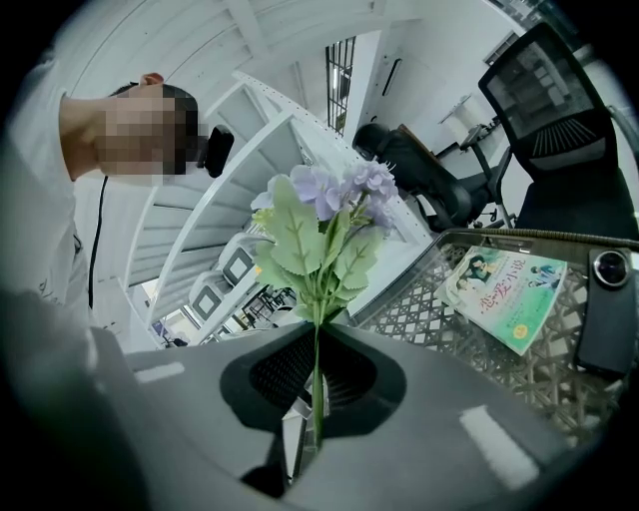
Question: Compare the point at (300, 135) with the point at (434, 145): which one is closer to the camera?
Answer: The point at (300, 135), it seems.

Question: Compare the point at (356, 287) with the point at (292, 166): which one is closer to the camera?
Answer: The point at (356, 287), it seems.

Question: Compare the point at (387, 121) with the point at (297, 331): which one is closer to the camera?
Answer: The point at (297, 331), it seems.

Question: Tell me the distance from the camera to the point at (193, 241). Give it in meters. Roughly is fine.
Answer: The camera is 0.75 metres from the point at (193, 241).

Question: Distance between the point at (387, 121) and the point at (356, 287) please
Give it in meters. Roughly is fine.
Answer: I'd say 5.18 metres.

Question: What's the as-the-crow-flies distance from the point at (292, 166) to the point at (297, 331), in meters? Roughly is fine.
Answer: About 1.14 metres.

